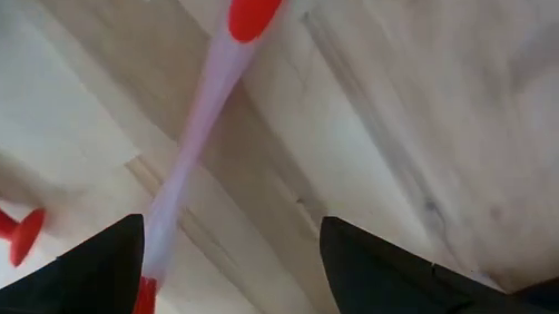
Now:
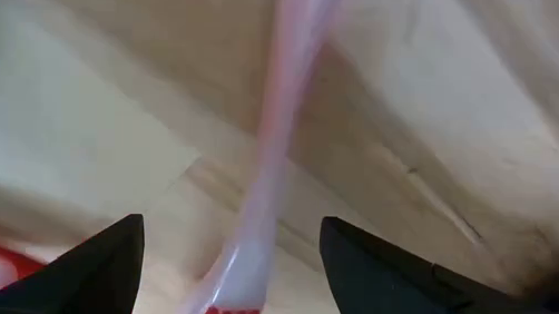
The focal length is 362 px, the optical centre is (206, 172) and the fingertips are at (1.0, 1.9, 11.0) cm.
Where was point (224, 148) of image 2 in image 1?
[157, 150]
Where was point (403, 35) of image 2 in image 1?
[296, 97]
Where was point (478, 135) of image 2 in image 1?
[348, 184]
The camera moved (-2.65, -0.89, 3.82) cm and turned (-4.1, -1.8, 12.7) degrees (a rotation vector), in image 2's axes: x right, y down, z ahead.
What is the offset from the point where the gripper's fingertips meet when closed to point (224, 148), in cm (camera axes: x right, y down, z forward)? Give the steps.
In image 1: (157, 150)
Lens distortion: small
With the camera's turn undone = (157, 150) rotated by (4.1, 1.8, -12.7) degrees = (162, 134)
Disparity in x = 162 − 224 = -62 px
Pixels from centre = 162 − 206 = -44 px
Depth = (focal length × move right − pixels from centre × move ahead) ÷ disparity = (362 × (-2.65) − (-44) × 3.82) ÷ (-62) = (-959.3 − (-168.08)) ÷ (-62) = -791.22 ÷ (-62) = 12.8 cm
Right of the camera = (x − centre x) × depth ÷ focal length = (224 − 206) × 12.8 ÷ 362 = 0.6 cm
Down from the camera = (y − centre y) × depth ÷ focal length = (148 − 172) × 12.8 ÷ 362 = -0.8 cm
From the fingertips = (right, down, depth) − fingertips = (0.6, -0.8, 12.8) − (1.0, 1.9, 11.0) = (-0.4, -2.7, 1.8) cm
If I closed now, would that point be between the fingertips? no
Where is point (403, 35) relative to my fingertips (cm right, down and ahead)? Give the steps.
In image 1: (296, 97)
Lens distortion: small
With the camera's turn undone = (296, 97) rotated by (4.1, 1.8, -12.7) degrees = (288, 49)
Disparity in x = 288 − 403 = -115 px
Pixels from centre = 288 − 206 = 82 px
Depth = (focal length × move right − pixels from centre × move ahead) ÷ disparity = (362 × (-2.65) − 82 × 3.82) ÷ (-115) = (-959.3 − 313.24) ÷ (-115) = -1272.54 ÷ (-115) = 11.1 cm
Right of the camera = (x − centre x) × depth ÷ focal length = (403 − 206) × 11.1 ÷ 362 = 6.0 cm
Down from the camera = (y − centre y) × depth ÷ focal length = (35 − 172) × 11.1 ÷ 362 = -4.2 cm
From the fingertips = (right, down, depth) − fingertips = (6.0, -4.2, 11.1) − (1.0, 1.9, 11.0) = (5.0, -6.1, 0.1) cm
If I closed now, would that point be between the fingertips? no
